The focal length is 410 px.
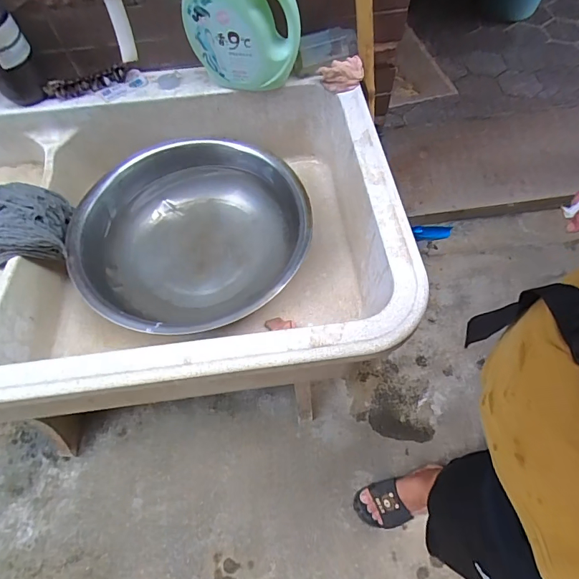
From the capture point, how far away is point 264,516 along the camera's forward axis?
3.599 ft

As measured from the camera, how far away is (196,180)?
849 millimetres

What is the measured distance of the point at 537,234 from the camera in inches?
55.52

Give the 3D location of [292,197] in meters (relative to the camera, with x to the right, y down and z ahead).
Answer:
(0.006, -0.177, 0.765)

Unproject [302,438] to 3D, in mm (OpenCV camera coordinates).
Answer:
(36, 392, 1161)

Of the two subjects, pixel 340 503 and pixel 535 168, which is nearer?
pixel 340 503

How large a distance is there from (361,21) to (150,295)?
2.057ft

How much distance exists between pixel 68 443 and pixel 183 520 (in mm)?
373

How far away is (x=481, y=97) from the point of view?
1.589 metres

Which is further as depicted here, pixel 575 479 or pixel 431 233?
pixel 431 233

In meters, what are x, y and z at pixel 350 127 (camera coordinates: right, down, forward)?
(0.103, -0.274, 0.666)

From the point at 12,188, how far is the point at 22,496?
0.869 metres

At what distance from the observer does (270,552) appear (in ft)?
3.491

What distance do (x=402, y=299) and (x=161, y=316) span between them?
1.392 ft

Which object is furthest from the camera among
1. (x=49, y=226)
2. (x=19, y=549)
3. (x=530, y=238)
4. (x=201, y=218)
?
(x=530, y=238)

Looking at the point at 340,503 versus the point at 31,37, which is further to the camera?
the point at 340,503

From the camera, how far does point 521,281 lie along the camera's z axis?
4.389ft

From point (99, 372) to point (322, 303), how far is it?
0.379 m

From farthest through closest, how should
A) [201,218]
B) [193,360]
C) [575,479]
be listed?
[201,218] > [193,360] > [575,479]

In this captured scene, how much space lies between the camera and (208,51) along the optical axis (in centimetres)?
66.7

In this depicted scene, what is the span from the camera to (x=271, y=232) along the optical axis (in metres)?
0.787

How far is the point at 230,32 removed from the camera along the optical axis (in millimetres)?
626

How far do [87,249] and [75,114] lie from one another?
25.2cm
